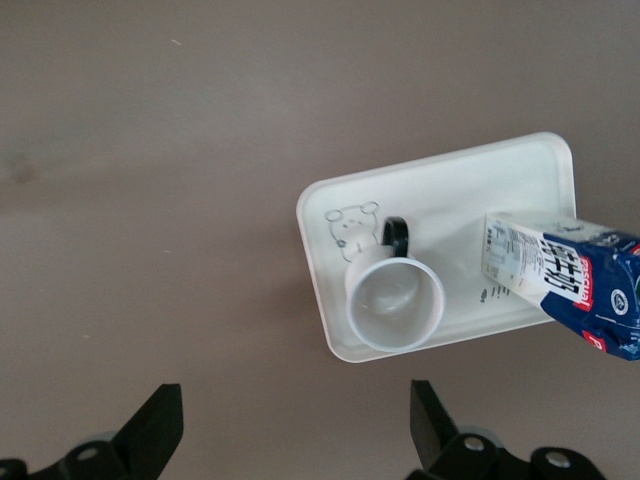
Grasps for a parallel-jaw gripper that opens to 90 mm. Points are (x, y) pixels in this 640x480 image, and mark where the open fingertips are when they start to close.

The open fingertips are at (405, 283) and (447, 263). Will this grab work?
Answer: Yes

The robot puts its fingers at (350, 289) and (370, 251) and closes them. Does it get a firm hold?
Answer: No

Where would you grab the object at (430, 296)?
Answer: [[409, 285], [443, 260]]

